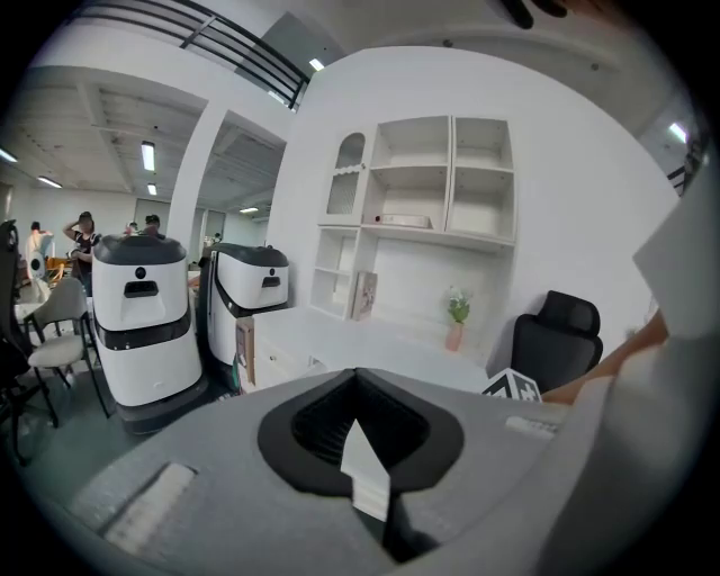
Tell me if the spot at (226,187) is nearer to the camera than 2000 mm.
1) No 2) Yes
1
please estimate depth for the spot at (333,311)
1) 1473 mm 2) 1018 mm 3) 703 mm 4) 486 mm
2
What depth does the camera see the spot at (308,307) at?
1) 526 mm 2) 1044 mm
2
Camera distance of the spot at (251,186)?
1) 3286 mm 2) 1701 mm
1
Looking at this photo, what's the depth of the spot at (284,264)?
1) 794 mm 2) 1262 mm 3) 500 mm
2
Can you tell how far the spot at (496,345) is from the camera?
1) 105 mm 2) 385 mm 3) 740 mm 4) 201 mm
3
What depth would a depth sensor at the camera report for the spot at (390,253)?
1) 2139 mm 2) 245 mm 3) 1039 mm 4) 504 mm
3
